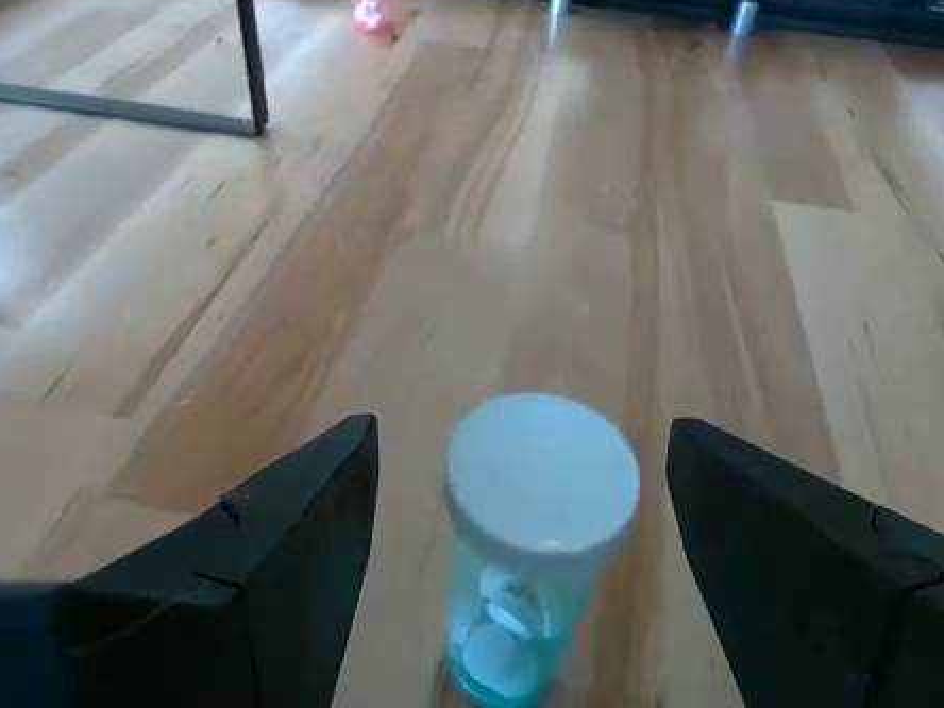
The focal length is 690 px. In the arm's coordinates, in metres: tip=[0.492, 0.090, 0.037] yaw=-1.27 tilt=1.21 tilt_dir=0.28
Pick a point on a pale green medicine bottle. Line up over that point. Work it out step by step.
Pale green medicine bottle: at (538, 538)
Where the gripper would land: (537, 450)
Gap right in the picture ≈ -0.002 m
Gap up in the picture ≈ -0.022 m
Picture right, in the arm's axes = (cos(yaw), sin(yaw)) = (cos(-1.27), sin(-1.27)) = (0.296, -0.955)
Picture up, in the arm's axes = (-sin(yaw), cos(yaw)) = (0.955, 0.296)
Move = gap right × picture right + gap up × picture up = -0.002 × (0.296, -0.955) + (-0.022) × (0.955, 0.296) = (-0.022, -0.005) m
New position = tip + move = (0.492, 0.090) + (-0.022, -0.005) = (0.470, 0.085) m
Distance to move = √((-0.022)² + (-0.005)²) = 0.023 m
Lined up before the move (within 0.02 m)? 0.023 ≥ 0.02, so no
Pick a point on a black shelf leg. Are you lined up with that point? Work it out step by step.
Black shelf leg: at (249, 39)
Where the gripper would land: (537, 450)
Gap right in the picture ≈ -0.095 m
Gap up in the picture ≈ 0.199 m
Picture right, in the arm's axes = (cos(yaw), sin(yaw)) = (cos(-1.27), sin(-1.27)) = (0.296, -0.955)
Picture up, in the arm's axes = (-sin(yaw), cos(yaw)) = (0.955, 0.296)
Move = gap right × picture right + gap up × picture up = -0.095 × (0.296, -0.955) + 0.199 × (0.955, 0.296) = (0.162, 0.150) m
New position = tip + move = (0.492, 0.090) + (0.162, 0.150) = (0.654, 0.240) m
Distance to move = √(0.162² + 0.150²) = 0.221 m
Lined up (within 0.02 m)? 0.221 ≥ 0.02, so no
